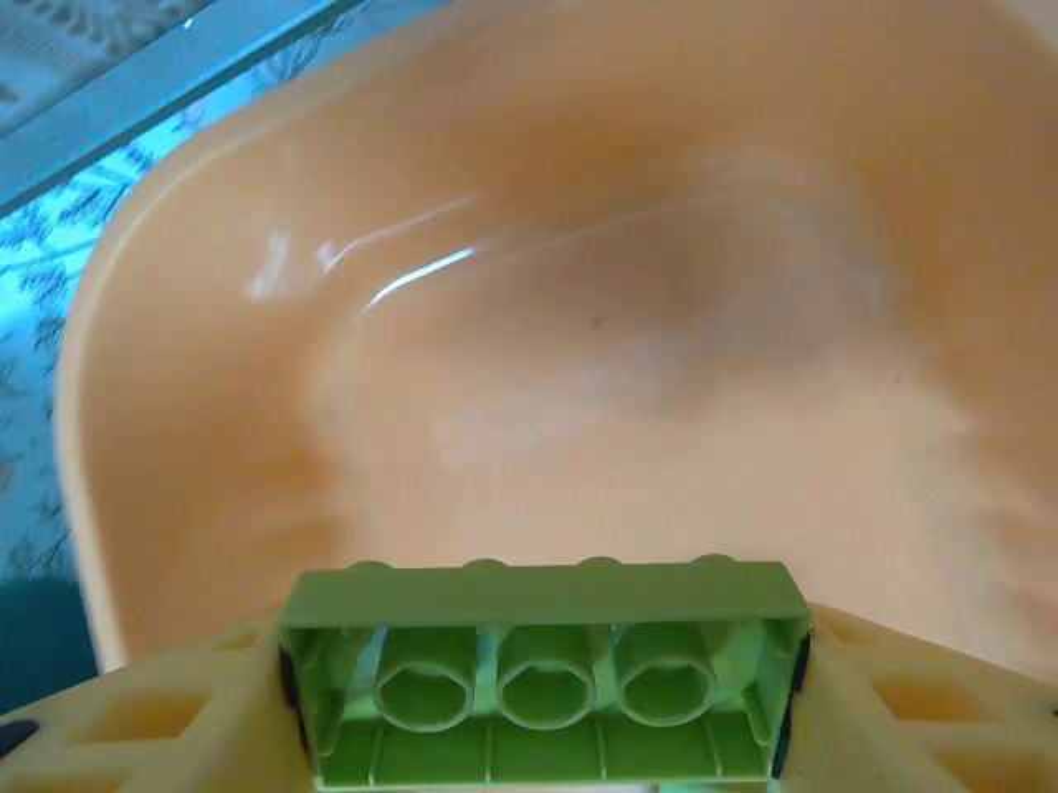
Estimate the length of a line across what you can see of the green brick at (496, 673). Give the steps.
True span ≈ 6.2 cm
Edge pixels: (295, 676), (793, 669)
Span in the image = sqrt((793 - 295)^2 + (676 - 669)^2) = 498 px
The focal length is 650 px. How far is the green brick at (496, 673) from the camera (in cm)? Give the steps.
Depth = focal length * true span / span in the image = 650 * 6.2 / 498 = 8.1 cm
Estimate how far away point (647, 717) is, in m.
0.079
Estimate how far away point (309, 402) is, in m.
0.149
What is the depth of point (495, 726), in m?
0.083
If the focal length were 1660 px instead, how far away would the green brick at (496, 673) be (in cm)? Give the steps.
Depth = focal length * true span / span in the image = 1660 * 6.2 / 498 = 20.7 cm
